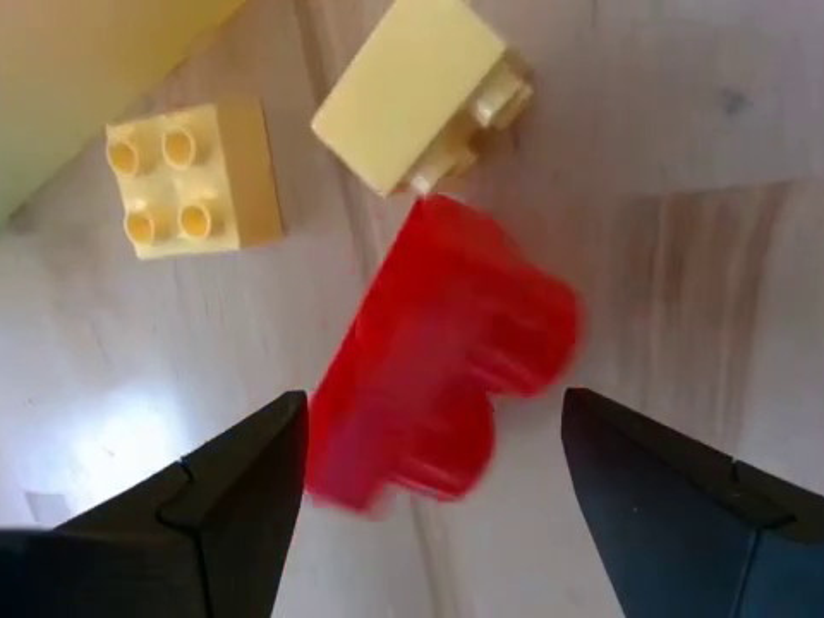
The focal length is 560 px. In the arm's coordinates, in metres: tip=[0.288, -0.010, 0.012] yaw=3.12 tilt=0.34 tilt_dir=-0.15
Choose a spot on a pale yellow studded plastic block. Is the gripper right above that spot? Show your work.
Pale yellow studded plastic block: at (189, 162)
Where the gripper would land: (438, 410)
Offset right in the image: about -0.058 m
Offset up in the image: about 0.047 m
Image right, in the arm's axes = (cos(yaw), sin(yaw)) = (cos(3.12), sin(3.12)) = (-1.000, 0.022)
Image up, in the arm's axes = (-sin(yaw), cos(yaw)) = (-0.022, -1.000)
Move = offset right * image right + offset up * image up = -0.058 * (-1.000, 0.022) + 0.047 * (-0.022, -1.000) = (0.057, -0.048) m
Goal = tip + move = (0.288, -0.010) + (0.057, -0.048) = (0.345, -0.058) m
Length of the move = sqrt(0.057^2 + (-0.048)^2) = 0.075 m
Lined up (within 0.02 m)? 0.075 >= 0.02, so no
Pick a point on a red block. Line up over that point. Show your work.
Red block: at (460, 335)
Where the gripper would land: (438, 410)
Offset right in the image: about 0.005 m
Offset up in the image: about 0.016 m
Image right, in the arm's axes = (cos(yaw), sin(yaw)) = (cos(3.12), sin(3.12)) = (-1.000, 0.022)
Image up, in the arm's axes = (-sin(yaw), cos(yaw)) = (-0.022, -1.000)
Move = offset right * image right + offset up * image up = 0.005 * (-1.000, 0.022) + 0.016 * (-0.022, -1.000) = (-0.005, -0.016) m
Goal = tip + move = (0.288, -0.010) + (-0.005, -0.016) = (0.283, -0.026) m
Length of the move = sqrt((-0.005)^2 + (-0.016)^2) = 0.017 m
Lined up already (within 0.02 m)? 0.017 < 0.02, so yes
